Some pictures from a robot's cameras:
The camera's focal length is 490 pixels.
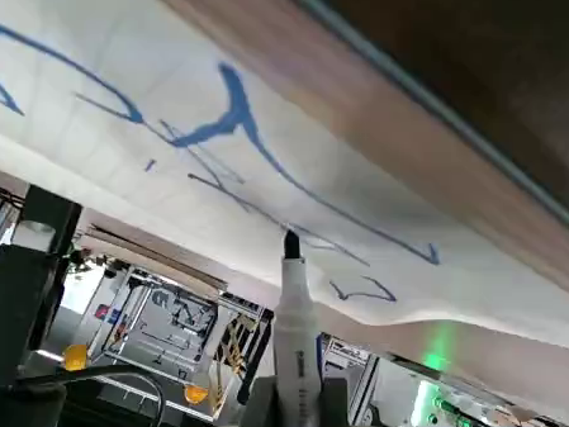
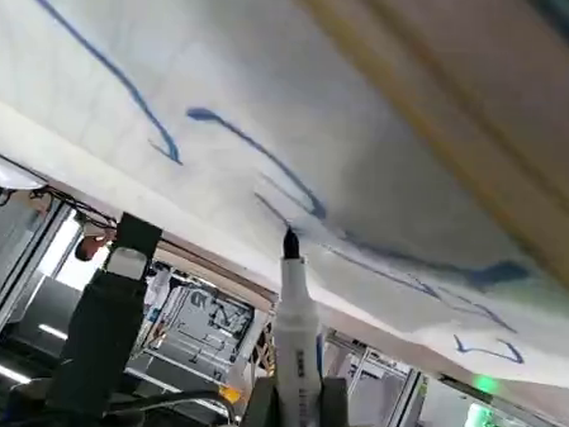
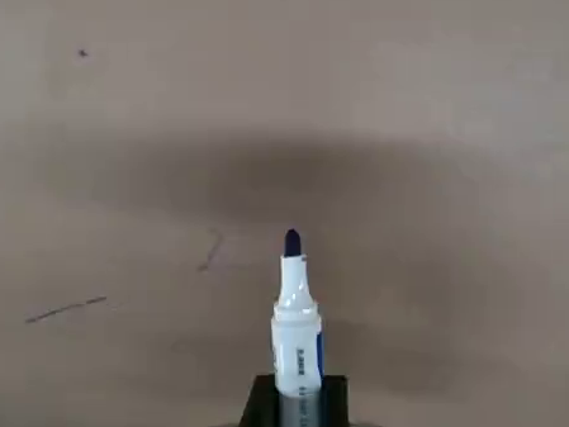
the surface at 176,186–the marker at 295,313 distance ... 99 millimetres
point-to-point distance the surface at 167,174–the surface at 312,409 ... 119 millimetres
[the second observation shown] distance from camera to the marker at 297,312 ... 135 millimetres
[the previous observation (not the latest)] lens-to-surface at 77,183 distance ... 197 millimetres
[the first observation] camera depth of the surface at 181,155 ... 108 millimetres
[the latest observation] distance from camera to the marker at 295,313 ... 134 millimetres
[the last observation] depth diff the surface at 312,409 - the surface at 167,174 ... -76 millimetres
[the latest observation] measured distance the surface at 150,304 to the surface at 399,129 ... 131 millimetres
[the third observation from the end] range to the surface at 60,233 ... 264 millimetres
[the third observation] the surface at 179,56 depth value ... 204 millimetres
